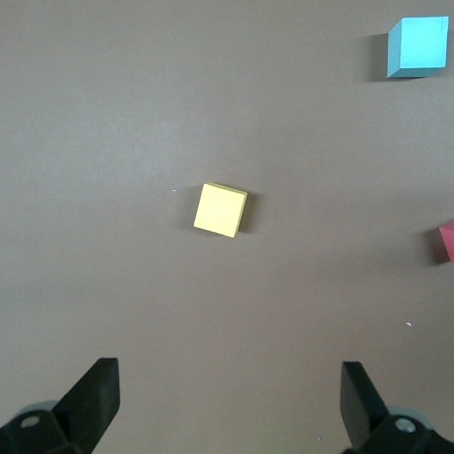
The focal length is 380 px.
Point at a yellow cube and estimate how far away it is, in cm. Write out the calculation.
Location: (222, 204)
Endpoints: (214, 231), (226, 187)
Size in pixels = sqrt((226 - 214)^2 + (231 - 187)^2) = 46 px
True size ≈ 6.5 cm
Distance = focal length * true size / size in pixels = 380 * 6.5 / 46 = 53.7 cm
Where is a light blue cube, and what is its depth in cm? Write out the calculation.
Location: (419, 39)
Endpoints: (388, 47), (446, 47)
Size in pixels = 446 - 388 = 58 px
True size ≈ 7.5 cm
Distance = focal length * true size / size in pixels = 380 * 7.5 / 58 = 49.1 cm
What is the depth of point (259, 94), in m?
0.561
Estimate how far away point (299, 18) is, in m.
0.539
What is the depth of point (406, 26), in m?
0.480
